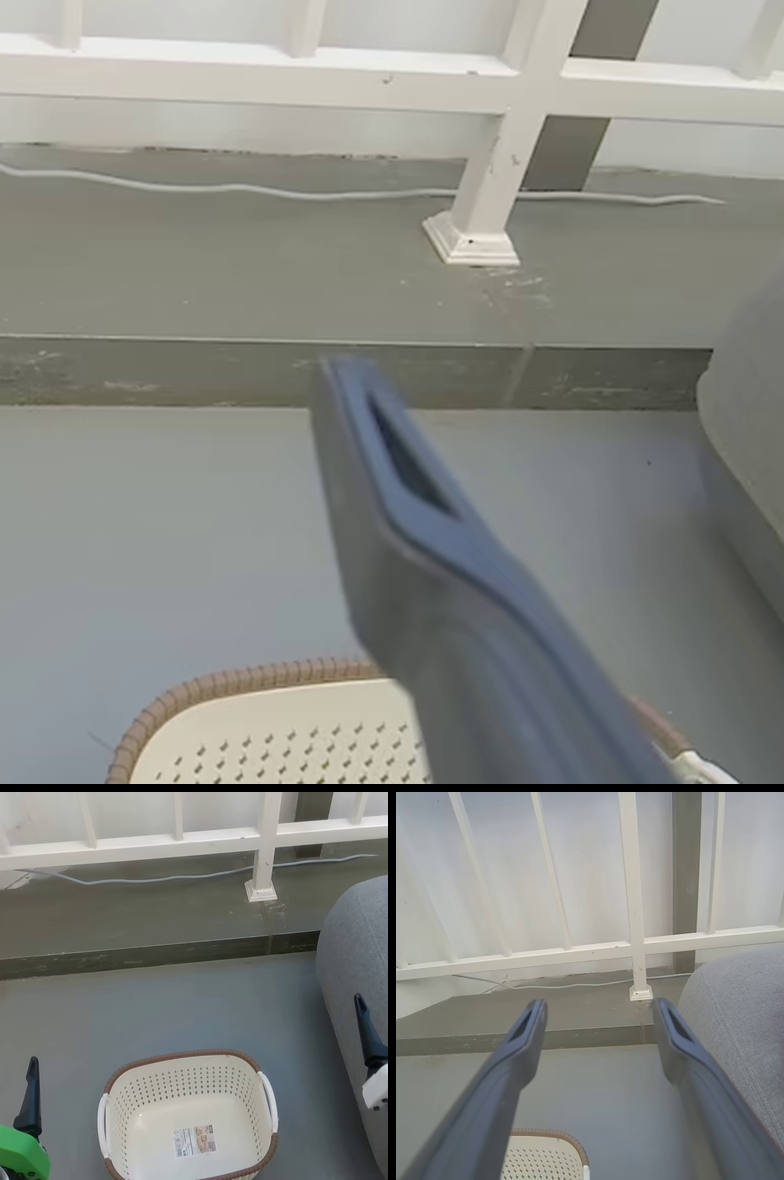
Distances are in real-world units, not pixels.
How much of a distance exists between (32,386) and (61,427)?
4.2cm

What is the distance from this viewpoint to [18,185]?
0.878m

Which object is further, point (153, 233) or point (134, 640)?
point (153, 233)

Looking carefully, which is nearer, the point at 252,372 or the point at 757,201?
the point at 252,372

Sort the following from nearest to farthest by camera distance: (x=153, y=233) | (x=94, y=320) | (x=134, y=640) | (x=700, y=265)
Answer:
(x=134, y=640), (x=94, y=320), (x=153, y=233), (x=700, y=265)

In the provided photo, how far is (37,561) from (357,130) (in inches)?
24.64

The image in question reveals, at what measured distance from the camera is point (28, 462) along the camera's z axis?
717mm

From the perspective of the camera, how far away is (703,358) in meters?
0.941

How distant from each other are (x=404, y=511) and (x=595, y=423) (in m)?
0.862

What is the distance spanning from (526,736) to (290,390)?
760mm

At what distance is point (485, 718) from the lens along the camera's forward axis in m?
0.076

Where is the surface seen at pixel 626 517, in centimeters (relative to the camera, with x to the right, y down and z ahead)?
(17.8, 9.8, 85.7)

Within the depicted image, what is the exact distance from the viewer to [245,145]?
105.7cm

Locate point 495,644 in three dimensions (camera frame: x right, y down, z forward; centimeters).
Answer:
(0.7, 1.9, 8.0)

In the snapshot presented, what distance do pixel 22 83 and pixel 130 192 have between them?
220 millimetres

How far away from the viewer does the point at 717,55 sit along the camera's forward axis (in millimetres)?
1178

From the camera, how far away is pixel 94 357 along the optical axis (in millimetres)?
748

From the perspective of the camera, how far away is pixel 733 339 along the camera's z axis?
76.5 centimetres

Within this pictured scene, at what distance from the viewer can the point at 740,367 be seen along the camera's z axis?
755 mm

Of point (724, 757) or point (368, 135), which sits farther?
point (368, 135)

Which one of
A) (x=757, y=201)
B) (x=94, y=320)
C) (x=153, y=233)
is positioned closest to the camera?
(x=94, y=320)

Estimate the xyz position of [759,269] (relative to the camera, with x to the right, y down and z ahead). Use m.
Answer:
(0.348, -0.125, 1.079)

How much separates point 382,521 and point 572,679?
0.79 inches
